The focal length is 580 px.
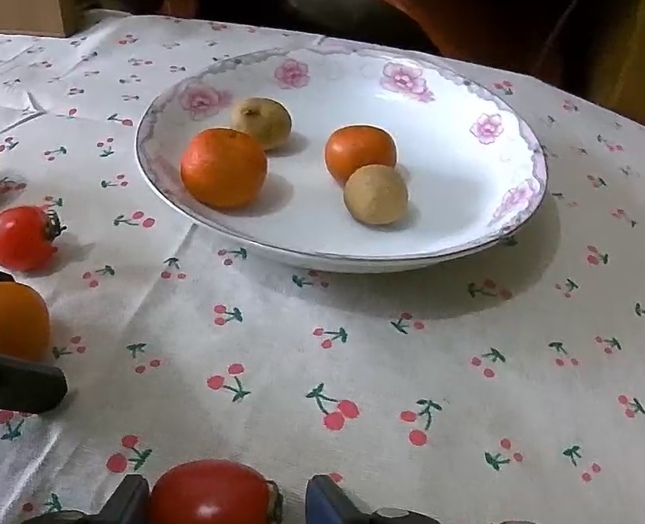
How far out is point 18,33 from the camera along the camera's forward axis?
1.392 ft

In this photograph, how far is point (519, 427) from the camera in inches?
7.26

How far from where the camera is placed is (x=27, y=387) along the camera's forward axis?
0.16m

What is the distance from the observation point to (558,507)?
16.2 centimetres

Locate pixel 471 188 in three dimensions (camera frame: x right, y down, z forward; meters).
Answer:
(0.070, -0.035, 0.266)

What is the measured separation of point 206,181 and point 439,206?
10.3 centimetres

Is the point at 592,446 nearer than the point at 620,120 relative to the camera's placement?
Yes

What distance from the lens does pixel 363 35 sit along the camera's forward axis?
475 mm

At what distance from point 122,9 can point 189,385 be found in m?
0.39

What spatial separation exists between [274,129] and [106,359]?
0.438ft

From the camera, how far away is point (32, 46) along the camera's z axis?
0.40 m

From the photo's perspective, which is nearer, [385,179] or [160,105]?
[385,179]

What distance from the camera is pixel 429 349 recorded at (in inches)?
8.16

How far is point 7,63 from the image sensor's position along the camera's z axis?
0.38m

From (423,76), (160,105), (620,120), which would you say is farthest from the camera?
(620,120)

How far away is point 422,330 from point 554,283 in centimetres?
7.0

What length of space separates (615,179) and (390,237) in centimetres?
16.1

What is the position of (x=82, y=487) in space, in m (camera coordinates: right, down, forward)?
(-0.072, 0.068, 0.157)

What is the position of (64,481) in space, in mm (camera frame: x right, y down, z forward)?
(-79, 67, 158)

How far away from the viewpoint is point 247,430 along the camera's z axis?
0.18m

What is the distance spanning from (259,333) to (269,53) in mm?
176

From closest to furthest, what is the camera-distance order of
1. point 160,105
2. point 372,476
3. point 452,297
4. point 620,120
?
point 372,476 → point 452,297 → point 160,105 → point 620,120

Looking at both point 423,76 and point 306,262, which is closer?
point 306,262
